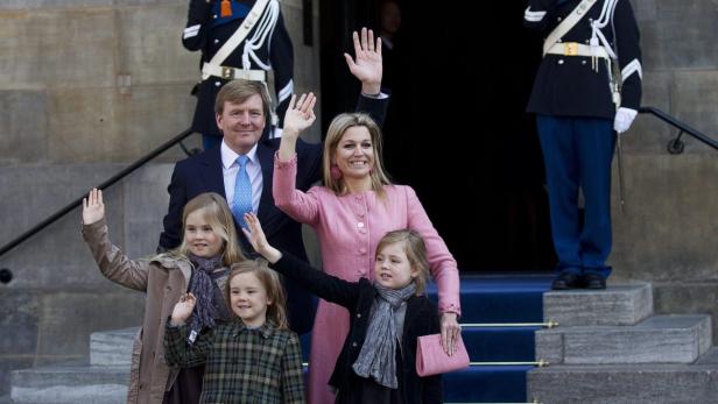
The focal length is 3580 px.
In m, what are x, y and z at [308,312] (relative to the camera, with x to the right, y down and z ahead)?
(-0.21, 0.45, 14.59)

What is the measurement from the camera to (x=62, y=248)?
2155 cm

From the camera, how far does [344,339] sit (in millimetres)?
13844

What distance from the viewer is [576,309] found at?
17719 mm

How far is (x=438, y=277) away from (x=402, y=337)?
1.42 ft

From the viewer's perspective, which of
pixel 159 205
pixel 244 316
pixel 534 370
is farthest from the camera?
pixel 159 205

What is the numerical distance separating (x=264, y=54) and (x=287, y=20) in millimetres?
2194

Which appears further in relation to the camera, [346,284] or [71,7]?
[71,7]

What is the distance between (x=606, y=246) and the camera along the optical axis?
18.8m

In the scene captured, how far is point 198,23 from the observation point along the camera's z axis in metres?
19.5

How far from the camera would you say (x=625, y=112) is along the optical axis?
60.1 feet

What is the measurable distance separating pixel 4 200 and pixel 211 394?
8.46m

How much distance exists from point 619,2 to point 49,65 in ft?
13.9

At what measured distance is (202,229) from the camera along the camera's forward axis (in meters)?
13.7

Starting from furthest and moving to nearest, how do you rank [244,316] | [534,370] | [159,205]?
[159,205], [534,370], [244,316]

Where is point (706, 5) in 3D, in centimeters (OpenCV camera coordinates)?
(195, -110, 2006)

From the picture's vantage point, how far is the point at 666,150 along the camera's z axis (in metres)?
20.0

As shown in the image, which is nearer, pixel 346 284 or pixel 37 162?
pixel 346 284

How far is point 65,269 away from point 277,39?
2550mm

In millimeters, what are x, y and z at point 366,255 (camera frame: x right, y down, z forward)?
(29, 207, 13805)

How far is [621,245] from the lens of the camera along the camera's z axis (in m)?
20.0

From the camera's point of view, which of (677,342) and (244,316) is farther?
(677,342)

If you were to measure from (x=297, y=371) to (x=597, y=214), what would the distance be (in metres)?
5.45
